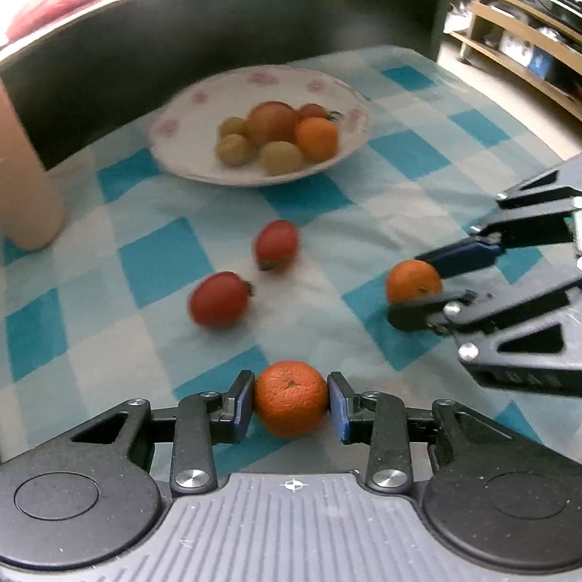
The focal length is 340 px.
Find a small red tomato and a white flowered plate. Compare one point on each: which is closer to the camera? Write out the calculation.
Small red tomato: pixel (275, 247), depth ≈ 19.1 cm
White flowered plate: pixel (183, 136), depth ≈ 25.2 cm
Compare the depths: 19.1 < 25.2
Closer: small red tomato
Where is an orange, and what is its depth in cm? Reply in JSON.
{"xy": [290, 391], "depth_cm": 13.7}
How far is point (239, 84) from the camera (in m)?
0.278
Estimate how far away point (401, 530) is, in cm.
4.4
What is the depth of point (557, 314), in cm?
8.5
